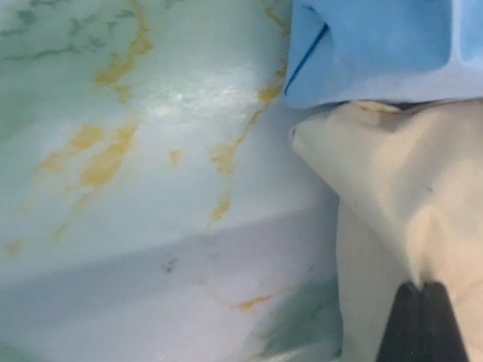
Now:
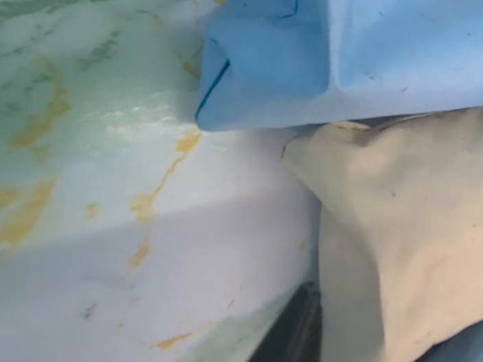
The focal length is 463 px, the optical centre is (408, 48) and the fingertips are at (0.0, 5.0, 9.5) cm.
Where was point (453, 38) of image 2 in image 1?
out of view
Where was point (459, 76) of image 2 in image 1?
out of view
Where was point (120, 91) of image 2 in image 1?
[202, 32]
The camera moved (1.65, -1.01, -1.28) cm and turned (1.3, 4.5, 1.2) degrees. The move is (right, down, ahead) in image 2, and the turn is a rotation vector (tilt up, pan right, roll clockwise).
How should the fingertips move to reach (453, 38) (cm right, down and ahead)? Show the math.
In image 1: out of view, so can't triangulate
Estimated depth ≈ 12.8 cm
Right of the camera = (x - centre x) · depth / focal length = (453 - 408) · 12.8 / 463 = 1.2 cm
Down from the camera = (y - centre y) · depth / focal length = (38 - 48) · 12.8 / 463 = -0.3 cm
Offset = (right, down, depth) - fingertips = (1.2, -0.3, 12.8) - (0.0, 5.0, 9.5) = (1.2, -5.3, 3.3) cm
Would closing now pinch that exact spot? no
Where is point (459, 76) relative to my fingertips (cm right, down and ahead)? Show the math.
In image 1: out of view, so can't triangulate
Estimated depth ≈ 12.8 cm
Right of the camera = (x - centre x) · depth / focal length = (459 - 408) · 12.8 / 463 = 1.4 cm
Down from the camera = (y - centre y) · depth / focal length = (76 - 48) · 12.8 / 463 = 0.8 cm
Offset = (right, down, depth) - fingertips = (1.4, 0.8, 12.8) - (0.0, 5.0, 9.5) = (1.4, -4.2, 3.3) cm
Would closing now pinch that exact spot? no
